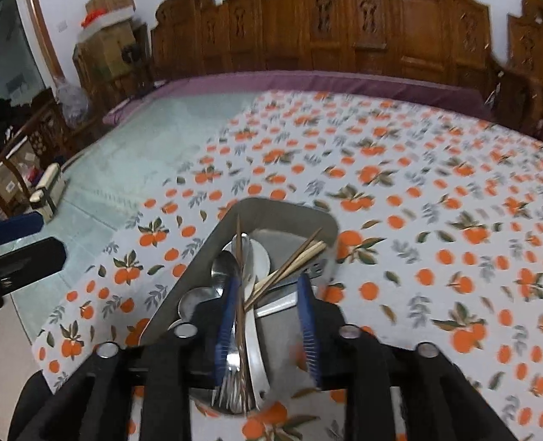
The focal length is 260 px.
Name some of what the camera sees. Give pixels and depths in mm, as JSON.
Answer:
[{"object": "dark chopstick", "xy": [239, 254], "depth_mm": 271}, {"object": "tray", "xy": [282, 209], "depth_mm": 287}]

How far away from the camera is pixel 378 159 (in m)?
0.389

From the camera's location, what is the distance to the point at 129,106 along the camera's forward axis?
1280 millimetres

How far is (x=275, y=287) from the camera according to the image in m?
0.258

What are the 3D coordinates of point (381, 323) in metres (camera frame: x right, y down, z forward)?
(0.106, 0.099, 0.221)

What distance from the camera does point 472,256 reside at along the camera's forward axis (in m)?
0.242

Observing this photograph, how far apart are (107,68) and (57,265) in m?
1.948

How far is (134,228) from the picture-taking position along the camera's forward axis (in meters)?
0.373

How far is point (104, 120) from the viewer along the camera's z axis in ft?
4.294

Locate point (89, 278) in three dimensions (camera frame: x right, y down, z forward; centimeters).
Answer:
(-27.1, 8.7, 31.5)

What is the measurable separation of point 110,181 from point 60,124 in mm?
1145

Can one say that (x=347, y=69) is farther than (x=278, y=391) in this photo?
Yes

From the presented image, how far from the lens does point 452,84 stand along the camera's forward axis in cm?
83.6

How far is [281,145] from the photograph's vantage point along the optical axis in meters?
0.460

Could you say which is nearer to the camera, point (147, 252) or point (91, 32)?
point (147, 252)

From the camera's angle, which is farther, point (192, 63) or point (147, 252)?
point (192, 63)

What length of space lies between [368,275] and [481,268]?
0.482ft

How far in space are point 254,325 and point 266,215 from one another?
129 millimetres
